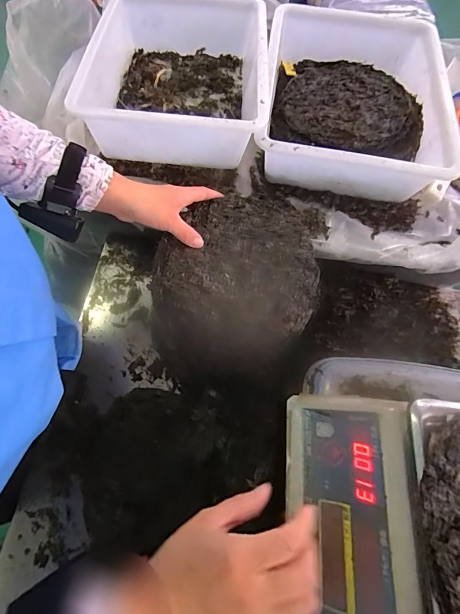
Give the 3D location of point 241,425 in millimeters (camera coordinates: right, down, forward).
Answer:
(14, 170, 605)

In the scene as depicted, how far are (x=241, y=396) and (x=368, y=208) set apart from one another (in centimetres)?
35.4

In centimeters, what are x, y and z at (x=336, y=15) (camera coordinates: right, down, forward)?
(19.5, -53.2, 62.3)

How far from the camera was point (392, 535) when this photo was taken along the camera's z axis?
38.9cm

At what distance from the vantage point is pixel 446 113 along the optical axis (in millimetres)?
558

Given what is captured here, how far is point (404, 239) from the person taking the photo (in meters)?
0.59

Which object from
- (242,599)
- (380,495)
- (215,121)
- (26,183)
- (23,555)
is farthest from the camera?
(23,555)

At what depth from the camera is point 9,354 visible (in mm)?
286

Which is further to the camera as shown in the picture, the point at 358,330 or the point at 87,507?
the point at 358,330

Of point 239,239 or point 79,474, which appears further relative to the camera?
point 79,474

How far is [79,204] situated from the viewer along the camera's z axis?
1.308 feet

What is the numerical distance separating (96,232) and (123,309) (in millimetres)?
203

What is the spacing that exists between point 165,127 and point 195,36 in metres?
0.34

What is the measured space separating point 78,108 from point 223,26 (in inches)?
14.98

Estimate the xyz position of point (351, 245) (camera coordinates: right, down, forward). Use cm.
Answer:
(19.0, -10.2, 59.9)

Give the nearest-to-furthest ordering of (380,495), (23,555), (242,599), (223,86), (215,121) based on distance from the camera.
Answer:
(242,599)
(380,495)
(215,121)
(23,555)
(223,86)

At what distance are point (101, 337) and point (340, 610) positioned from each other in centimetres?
47.5

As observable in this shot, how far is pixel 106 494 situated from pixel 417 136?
2.364 ft

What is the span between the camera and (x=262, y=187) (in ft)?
1.91

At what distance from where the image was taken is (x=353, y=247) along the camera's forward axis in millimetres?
600

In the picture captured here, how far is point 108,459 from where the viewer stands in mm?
597

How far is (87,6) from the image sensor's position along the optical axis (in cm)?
92.6

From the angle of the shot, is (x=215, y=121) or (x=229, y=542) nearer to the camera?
(x=229, y=542)
